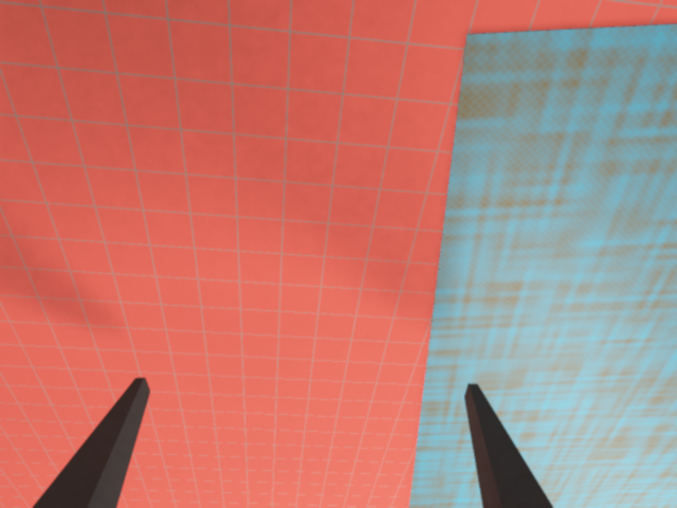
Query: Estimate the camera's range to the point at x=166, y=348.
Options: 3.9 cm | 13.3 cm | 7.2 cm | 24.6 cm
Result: 13.3 cm
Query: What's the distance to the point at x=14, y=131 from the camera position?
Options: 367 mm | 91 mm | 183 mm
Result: 91 mm
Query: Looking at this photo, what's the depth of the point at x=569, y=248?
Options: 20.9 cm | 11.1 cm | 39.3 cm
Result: 11.1 cm
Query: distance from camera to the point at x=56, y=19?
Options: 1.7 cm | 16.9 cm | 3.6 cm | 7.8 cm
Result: 7.8 cm
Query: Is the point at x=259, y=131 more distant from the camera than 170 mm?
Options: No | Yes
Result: No
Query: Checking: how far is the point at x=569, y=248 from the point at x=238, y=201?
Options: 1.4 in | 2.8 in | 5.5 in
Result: 2.8 in
